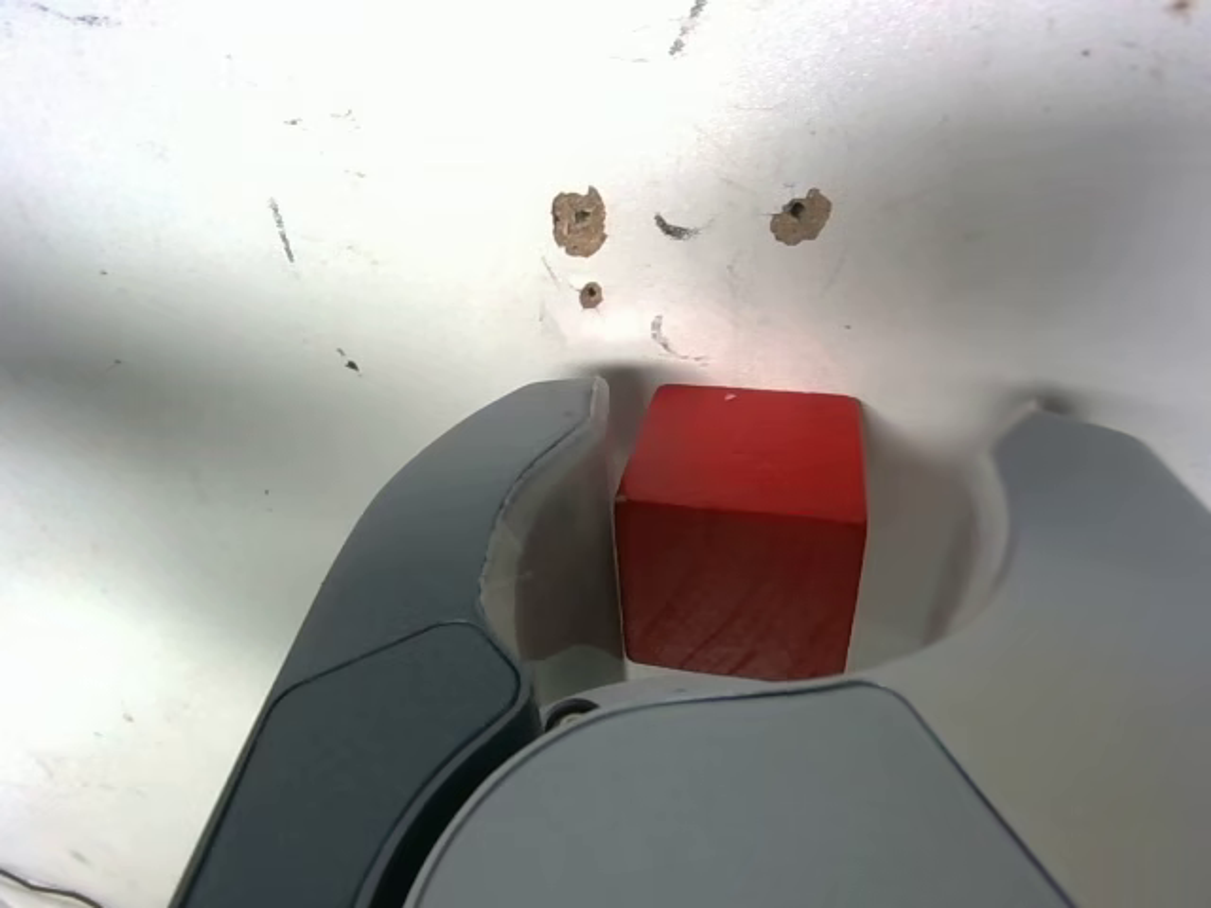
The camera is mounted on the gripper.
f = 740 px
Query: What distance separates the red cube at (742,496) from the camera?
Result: That's 0.118 m.
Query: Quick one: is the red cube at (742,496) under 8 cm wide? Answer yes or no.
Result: Yes.
